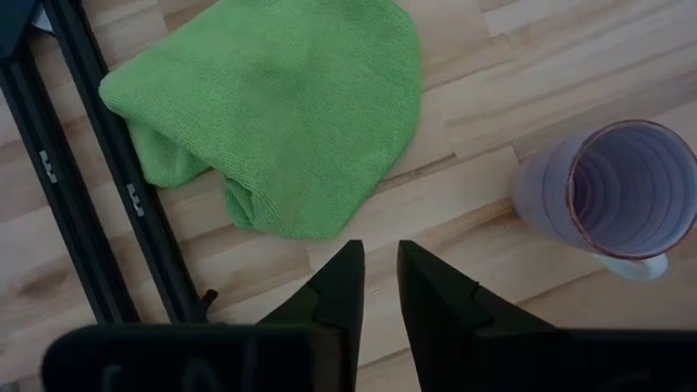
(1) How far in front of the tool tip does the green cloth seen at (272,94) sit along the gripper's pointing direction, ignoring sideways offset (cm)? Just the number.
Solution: 19.4
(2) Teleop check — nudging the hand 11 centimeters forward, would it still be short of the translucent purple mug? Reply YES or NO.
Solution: YES
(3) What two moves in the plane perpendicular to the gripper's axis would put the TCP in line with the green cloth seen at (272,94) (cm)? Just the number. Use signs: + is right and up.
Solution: [-7.3, +3.8]
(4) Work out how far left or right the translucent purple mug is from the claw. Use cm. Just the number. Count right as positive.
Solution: +19.1
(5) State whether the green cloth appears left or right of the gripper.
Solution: left
